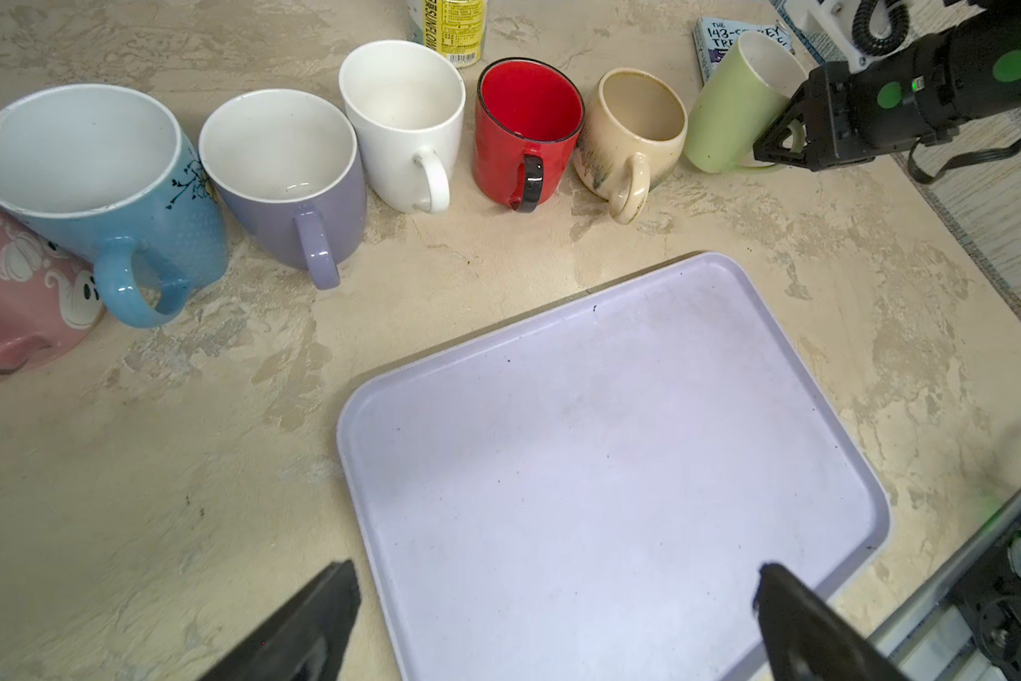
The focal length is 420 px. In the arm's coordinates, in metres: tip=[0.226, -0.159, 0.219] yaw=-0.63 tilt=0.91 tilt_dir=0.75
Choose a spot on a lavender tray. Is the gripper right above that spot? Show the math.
Lavender tray: pixel (630, 463)
Going straight down, the gripper lands at: (477, 523)
Gap right in the image ≈ 0.114 m
Gap up in the image ≈ 0.037 m
Image right, in the arm's axes = (cos(yaw), sin(yaw)) = (cos(-0.63), sin(-0.63)) = (0.808, -0.589)
Image up, in the arm's axes = (-sin(yaw), cos(yaw)) = (0.589, 0.808)
Move = gap right × image right + gap up × image up = 0.114 × (0.808, -0.589) + 0.037 × (0.589, 0.808) = (0.114, -0.037) m
Target = tip + move = (0.226, -0.159) + (0.114, -0.037) = (0.340, -0.196) m
Distance to move = √(0.114² + (-0.037)²) = 0.120 m
Lined up (within 0.02 m)? 0.120 ≥ 0.02, so no
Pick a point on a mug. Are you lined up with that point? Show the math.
Mug: pixel (736, 104)
Going straight down, the gripper lands at: (477, 523)
Gap right in the image ≈ 0.199 m
Gap up in the image ≈ 0.313 m
Image right, in the arm's axes = (cos(yaw), sin(yaw)) = (cos(-0.63), sin(-0.63)) = (0.808, -0.589)
Image up, in the arm's axes = (-sin(yaw), cos(yaw)) = (0.589, 0.808)
Move = gap right × image right + gap up × image up = 0.199 × (0.808, -0.589) + 0.313 × (0.589, 0.808) = (0.345, 0.136) m
Target = tip + move = (0.226, -0.159) + (0.345, 0.136) = (0.571, -0.023) m
Distance to move = √(0.345² + 0.136²) = 0.371 m
Lined up (within 0.02 m)? 0.371 ≥ 0.02, so no
